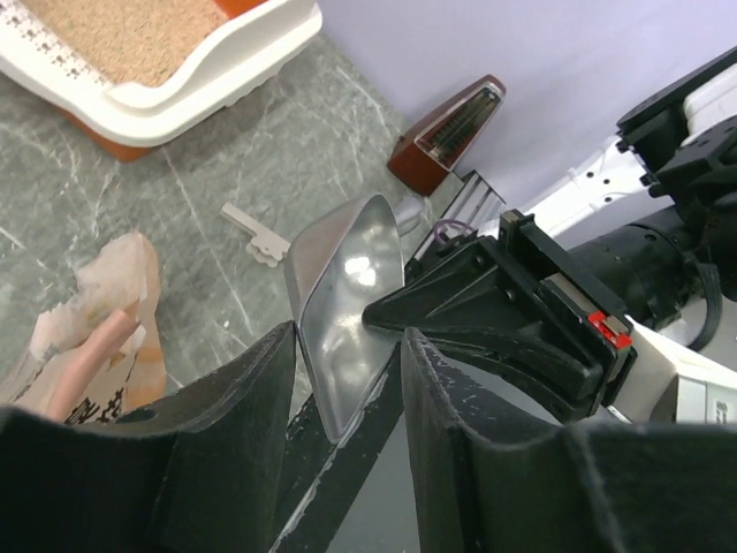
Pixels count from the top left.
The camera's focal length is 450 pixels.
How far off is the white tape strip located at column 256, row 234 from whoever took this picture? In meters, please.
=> 0.589 m
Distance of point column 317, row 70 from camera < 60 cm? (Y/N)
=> N
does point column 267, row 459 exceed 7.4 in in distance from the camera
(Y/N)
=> N
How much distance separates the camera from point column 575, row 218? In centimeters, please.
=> 52.4 cm
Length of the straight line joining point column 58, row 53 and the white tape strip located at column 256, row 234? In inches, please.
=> 10.7 in
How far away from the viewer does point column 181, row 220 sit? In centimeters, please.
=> 54.7 cm
